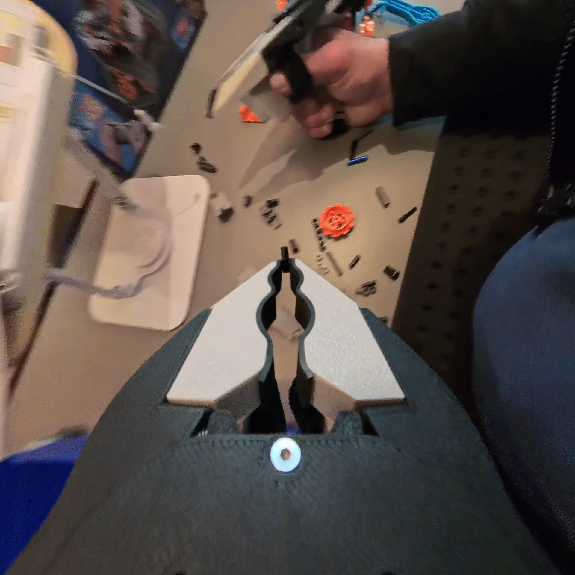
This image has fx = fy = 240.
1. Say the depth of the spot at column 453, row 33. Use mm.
209 mm
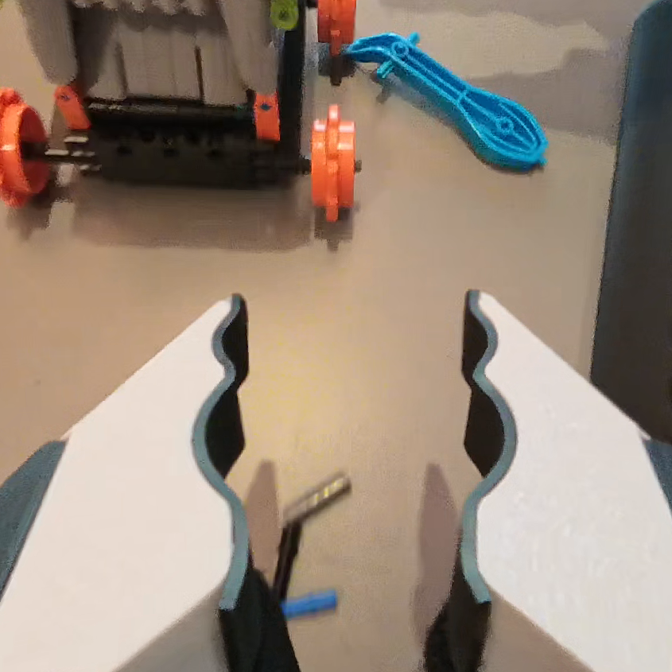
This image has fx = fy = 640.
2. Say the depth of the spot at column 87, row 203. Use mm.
257 mm
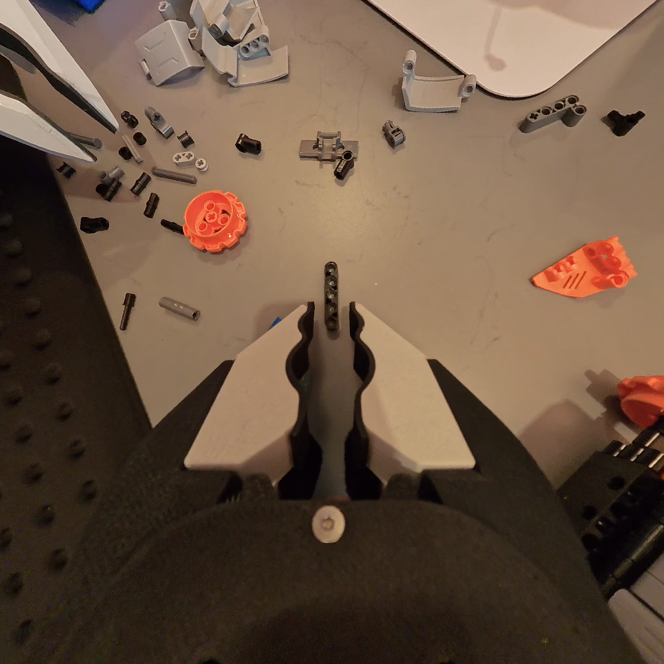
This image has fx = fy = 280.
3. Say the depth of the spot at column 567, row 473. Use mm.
135 mm
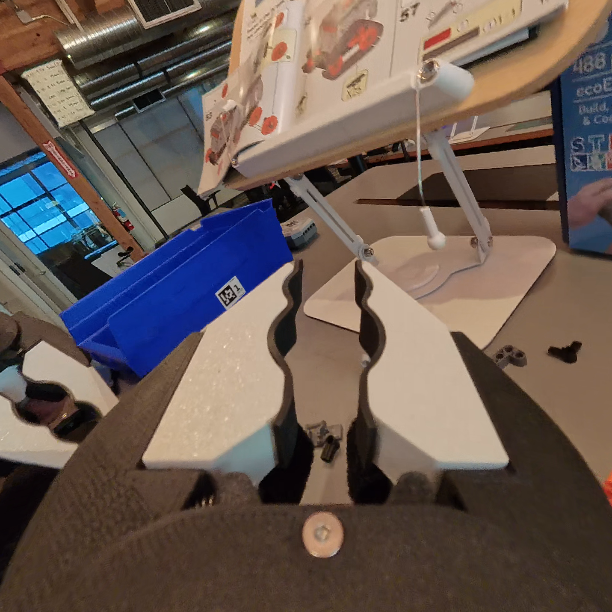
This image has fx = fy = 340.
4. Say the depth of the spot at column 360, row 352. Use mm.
303 mm
